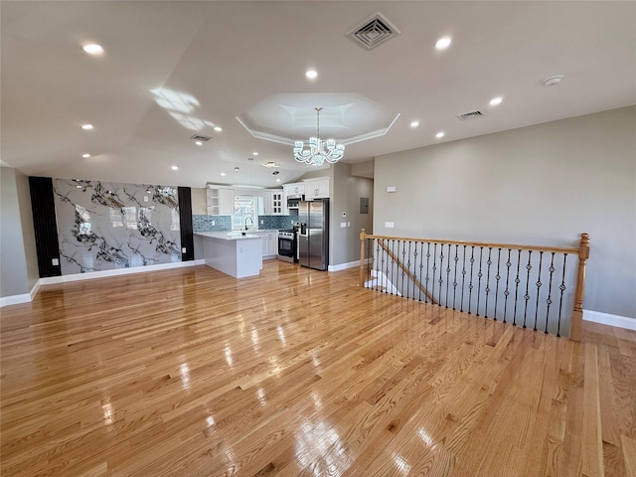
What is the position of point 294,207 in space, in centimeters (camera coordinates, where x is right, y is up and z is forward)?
(-72, 96, 778)

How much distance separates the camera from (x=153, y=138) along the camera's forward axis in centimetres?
429

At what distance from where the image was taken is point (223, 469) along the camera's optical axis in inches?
56.6

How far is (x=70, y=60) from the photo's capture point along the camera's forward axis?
1725 millimetres

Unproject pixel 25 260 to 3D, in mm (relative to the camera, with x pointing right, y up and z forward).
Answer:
(-4937, -377, 4277)

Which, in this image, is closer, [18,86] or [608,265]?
[18,86]

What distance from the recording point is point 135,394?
206 centimetres

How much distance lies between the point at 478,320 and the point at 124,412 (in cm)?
390

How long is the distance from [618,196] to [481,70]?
9.17ft

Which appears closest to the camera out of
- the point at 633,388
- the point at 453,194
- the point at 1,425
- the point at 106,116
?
the point at 1,425

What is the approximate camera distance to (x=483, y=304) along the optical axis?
4703 mm

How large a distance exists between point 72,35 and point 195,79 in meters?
1.00

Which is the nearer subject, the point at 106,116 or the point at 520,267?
the point at 106,116

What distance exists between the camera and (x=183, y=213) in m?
7.08

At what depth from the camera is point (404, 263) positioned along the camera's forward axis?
563 centimetres

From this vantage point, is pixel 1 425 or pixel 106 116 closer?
pixel 1 425

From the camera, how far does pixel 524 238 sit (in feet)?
13.2

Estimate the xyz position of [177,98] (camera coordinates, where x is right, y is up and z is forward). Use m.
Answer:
(-1.56, 1.55, 2.81)

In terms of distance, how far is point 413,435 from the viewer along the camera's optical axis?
1651 millimetres

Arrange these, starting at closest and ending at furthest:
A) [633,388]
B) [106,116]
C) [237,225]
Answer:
[633,388], [106,116], [237,225]

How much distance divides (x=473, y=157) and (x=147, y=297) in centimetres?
626

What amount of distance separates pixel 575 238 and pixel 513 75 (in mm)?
2685

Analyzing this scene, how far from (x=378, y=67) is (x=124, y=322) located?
4.30 meters
